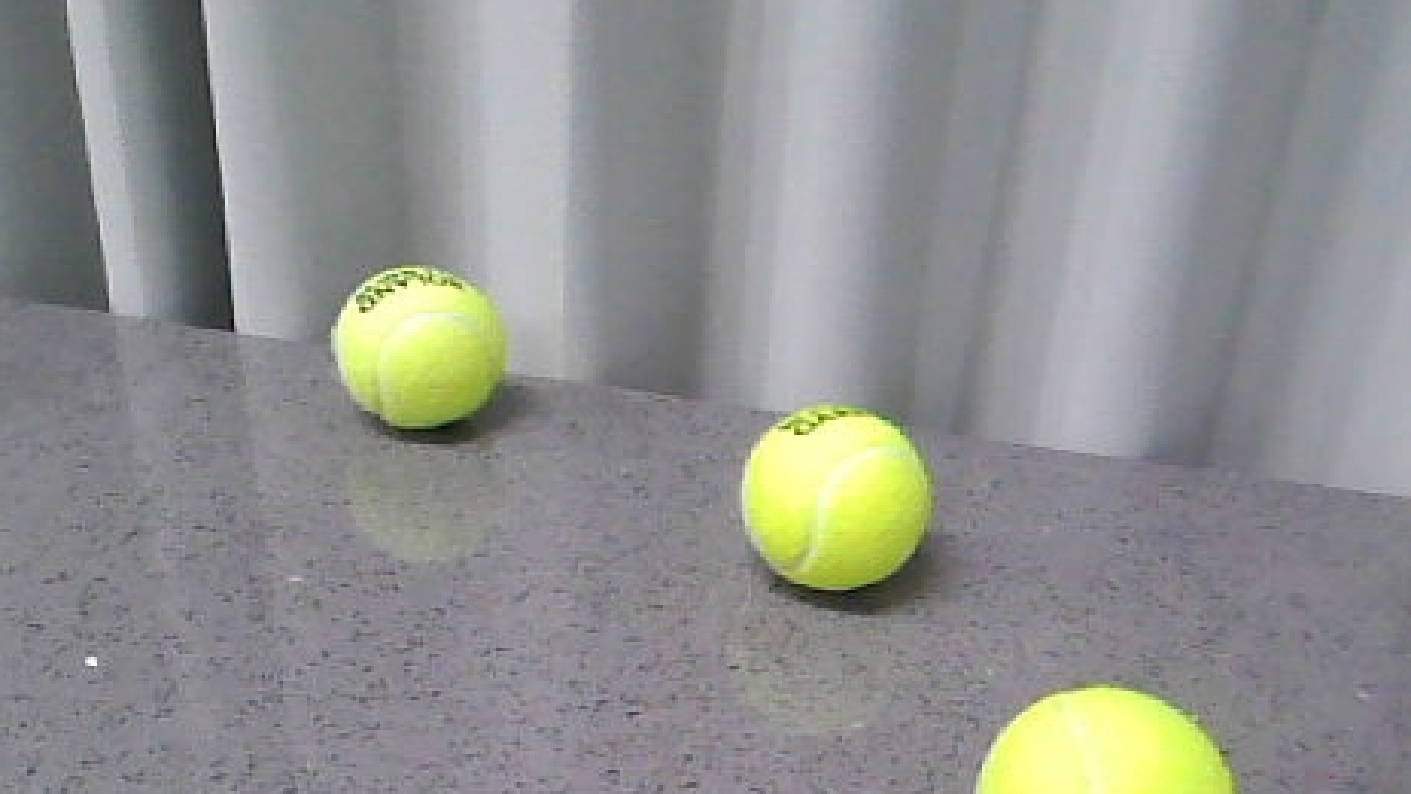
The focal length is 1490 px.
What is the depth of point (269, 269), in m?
0.704
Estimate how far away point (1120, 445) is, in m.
0.673
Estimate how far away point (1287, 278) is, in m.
0.647
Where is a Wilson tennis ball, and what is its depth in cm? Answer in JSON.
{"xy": [415, 339], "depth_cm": 59.8}
